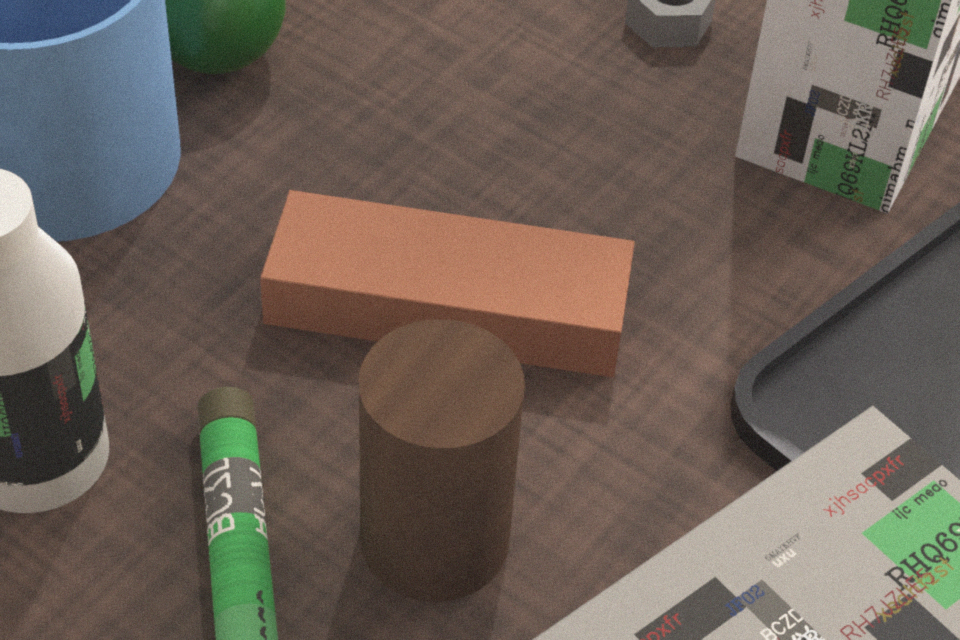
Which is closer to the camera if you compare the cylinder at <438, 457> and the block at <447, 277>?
I'd say the cylinder.
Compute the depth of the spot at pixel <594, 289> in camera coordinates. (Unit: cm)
Looks like 63.3 cm.
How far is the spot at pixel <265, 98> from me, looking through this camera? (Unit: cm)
Estimated at 72.6 cm.
